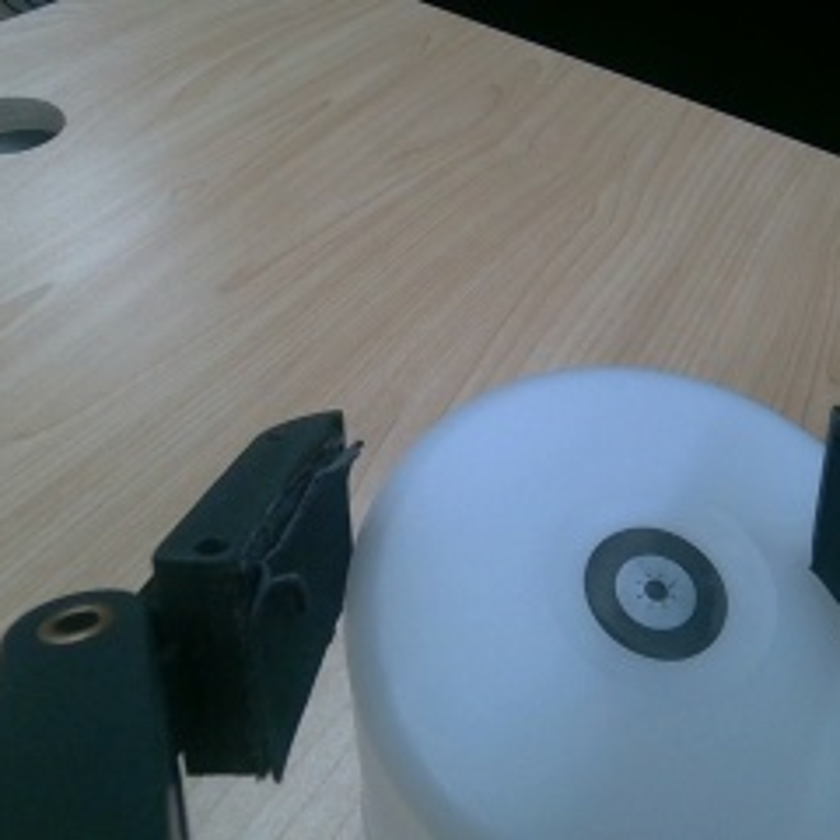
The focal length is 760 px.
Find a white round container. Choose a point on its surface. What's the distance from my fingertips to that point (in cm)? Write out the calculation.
Where the fingertips would meet: at (569, 470), depth ≈ 11.4 cm
White round container: at (621, 680), depth ≈ 7.9 cm
Forward = object depth - fingertip depth = 7.9 - 11.4 = -3.5 cm
Right of the fingertips ≈ 0.3 cm
Down from the fingertips ≈ 2.0 cm
Total distance = √(forward² + right² + down²) = √((-3.5)² + 0.3² + 2.0²) = 4.0 cm
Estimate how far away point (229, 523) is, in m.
0.071
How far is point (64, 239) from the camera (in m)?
0.305
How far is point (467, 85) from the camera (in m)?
0.419
